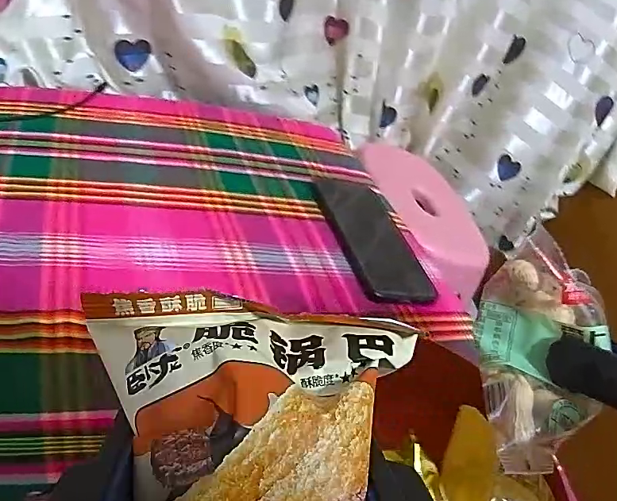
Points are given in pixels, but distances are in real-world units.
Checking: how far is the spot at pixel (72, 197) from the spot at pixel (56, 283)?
3.7 in.
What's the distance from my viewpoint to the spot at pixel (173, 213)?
14.7 in.
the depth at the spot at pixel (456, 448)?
9.6 in.
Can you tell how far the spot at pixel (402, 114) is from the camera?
30.7 in.
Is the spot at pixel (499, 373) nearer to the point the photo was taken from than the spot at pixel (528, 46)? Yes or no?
Yes.
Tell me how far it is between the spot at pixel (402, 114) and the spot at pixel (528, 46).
11.1 in.
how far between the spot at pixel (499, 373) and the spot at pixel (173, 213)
10.8 in.
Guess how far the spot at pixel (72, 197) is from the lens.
13.4 in.
